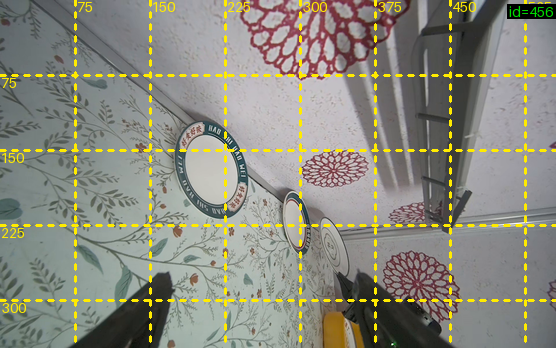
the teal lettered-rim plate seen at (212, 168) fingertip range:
32 centimetres.
